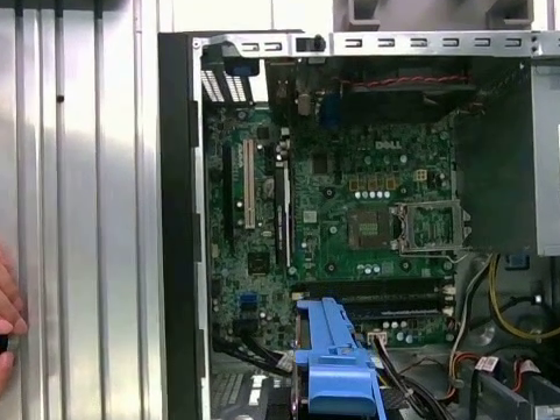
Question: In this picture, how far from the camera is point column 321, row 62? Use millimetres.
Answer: 325 millimetres

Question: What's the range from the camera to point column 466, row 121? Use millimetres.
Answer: 440 millimetres

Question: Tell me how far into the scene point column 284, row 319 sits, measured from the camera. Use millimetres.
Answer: 449 millimetres

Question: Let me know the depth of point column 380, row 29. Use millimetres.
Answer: 483 millimetres

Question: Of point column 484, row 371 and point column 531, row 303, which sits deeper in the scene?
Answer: Point column 531, row 303

